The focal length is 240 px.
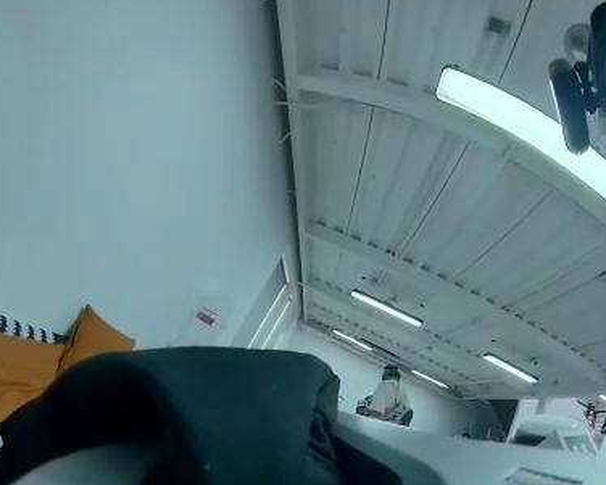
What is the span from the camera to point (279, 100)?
1967 millimetres

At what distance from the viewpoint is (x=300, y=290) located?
531.0 centimetres

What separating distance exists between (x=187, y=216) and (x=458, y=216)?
232.6cm

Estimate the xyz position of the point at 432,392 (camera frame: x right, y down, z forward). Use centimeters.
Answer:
(373.2, 401.1, 556.9)

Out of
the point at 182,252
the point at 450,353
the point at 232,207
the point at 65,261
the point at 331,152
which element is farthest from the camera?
the point at 450,353

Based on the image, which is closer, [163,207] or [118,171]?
[118,171]

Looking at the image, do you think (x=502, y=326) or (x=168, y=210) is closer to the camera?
(x=168, y=210)

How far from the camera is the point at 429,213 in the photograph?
2341 mm

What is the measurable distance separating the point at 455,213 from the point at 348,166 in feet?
3.640

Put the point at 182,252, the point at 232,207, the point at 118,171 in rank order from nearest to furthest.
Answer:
the point at 118,171
the point at 182,252
the point at 232,207

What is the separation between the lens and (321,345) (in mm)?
6324

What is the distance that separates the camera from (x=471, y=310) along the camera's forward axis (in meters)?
3.039

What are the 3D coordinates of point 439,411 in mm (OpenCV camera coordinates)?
(3919, 4498, 5284)

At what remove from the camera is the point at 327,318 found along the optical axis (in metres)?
6.043

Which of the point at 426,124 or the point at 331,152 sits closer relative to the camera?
the point at 426,124

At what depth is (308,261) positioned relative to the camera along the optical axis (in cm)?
431.6

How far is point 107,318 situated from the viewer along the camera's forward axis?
1.063m

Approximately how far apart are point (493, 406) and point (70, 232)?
8677 mm

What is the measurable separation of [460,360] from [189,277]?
18.474ft

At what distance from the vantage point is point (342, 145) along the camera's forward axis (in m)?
2.253

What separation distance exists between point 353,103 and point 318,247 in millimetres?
2386

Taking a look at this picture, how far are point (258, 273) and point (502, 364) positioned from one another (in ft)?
13.841

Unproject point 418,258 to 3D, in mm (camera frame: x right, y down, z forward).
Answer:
(1451, 169, 2947)
